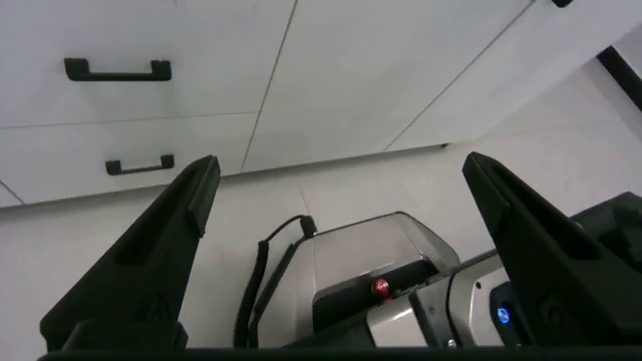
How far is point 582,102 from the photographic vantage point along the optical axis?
1.714 metres

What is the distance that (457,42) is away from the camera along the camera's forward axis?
0.554 m

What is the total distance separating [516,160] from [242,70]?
1.205 m

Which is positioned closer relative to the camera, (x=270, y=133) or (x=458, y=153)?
(x=270, y=133)

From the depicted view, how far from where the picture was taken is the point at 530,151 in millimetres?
1337

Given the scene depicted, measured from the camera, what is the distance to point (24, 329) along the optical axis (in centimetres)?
55.4

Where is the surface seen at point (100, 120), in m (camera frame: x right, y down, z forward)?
(-0.288, -0.086, 0.425)

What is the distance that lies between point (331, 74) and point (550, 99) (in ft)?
5.068

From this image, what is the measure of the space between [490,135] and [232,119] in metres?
1.088

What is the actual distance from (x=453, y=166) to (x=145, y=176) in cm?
92.7

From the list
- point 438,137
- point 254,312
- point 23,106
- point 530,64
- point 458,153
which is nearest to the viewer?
point 23,106

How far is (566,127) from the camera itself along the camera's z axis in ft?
5.051

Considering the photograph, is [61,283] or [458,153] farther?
[458,153]

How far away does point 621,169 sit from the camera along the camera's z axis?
5.284ft

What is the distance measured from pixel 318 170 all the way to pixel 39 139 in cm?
58.9

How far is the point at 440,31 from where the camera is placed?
508 millimetres

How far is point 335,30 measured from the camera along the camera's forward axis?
0.425 meters

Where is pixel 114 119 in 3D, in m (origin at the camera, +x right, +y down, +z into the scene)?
(-0.273, -0.089, 0.431)

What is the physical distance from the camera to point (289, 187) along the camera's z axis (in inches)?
32.94

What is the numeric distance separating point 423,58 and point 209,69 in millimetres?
356

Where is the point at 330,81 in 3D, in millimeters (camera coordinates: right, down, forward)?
(14, -167, 522)

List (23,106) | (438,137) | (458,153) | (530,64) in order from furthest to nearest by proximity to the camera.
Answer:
(458,153), (438,137), (530,64), (23,106)

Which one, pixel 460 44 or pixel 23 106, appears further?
pixel 460 44
